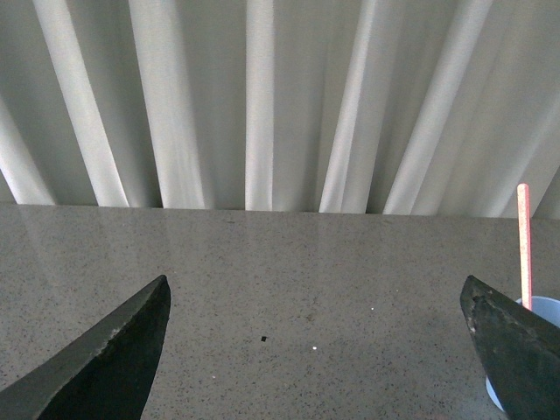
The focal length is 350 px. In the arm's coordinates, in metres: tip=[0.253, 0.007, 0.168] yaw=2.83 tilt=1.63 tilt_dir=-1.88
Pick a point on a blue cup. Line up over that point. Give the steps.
Blue cup: pixel (545, 306)
Spot straight below the gripper: below the image
Offset right in the image ≈ 0.244 m
Offset up in the image ≈ 0.168 m
Image right, in the arm's axes = (cos(yaw), sin(yaw)) = (cos(2.83), sin(2.83)) = (-0.952, 0.307)
Image up, in the arm's axes = (-sin(yaw), cos(yaw)) = (-0.307, -0.952)
Move = offset right × image right + offset up × image up = 0.244 × (-0.952, 0.307) + 0.168 × (-0.307, -0.952) = (-0.284, -0.085) m
New position = tip + move = (0.253, 0.007) + (-0.284, -0.085) = (-0.031, -0.078) m
Distance to move = √((-0.284)² + (-0.085)²) = 0.296 m
Lined up already (within 0.02 m)? 0.296 ≥ 0.02, so no
